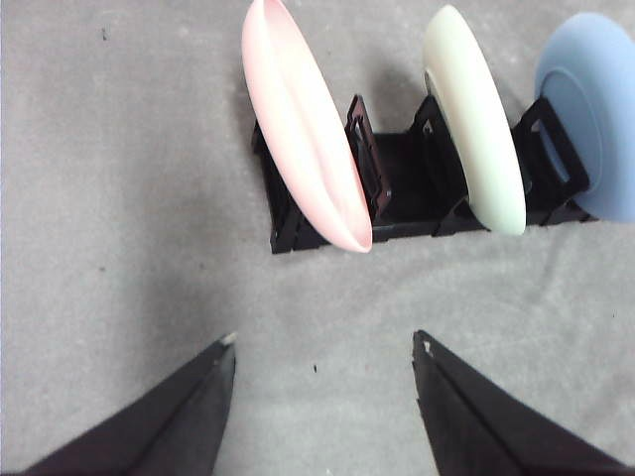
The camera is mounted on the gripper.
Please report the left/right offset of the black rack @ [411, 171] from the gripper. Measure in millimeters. right: 87 millimeters
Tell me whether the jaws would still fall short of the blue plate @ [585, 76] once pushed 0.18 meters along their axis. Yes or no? yes
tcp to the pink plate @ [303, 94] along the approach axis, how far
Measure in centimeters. 26.8 centimeters
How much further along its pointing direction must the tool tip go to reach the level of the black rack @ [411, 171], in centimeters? 34.8 centimeters
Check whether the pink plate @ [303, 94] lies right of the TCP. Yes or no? no
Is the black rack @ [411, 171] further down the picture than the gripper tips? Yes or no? no
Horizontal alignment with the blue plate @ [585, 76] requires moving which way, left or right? right
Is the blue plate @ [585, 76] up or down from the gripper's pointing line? up
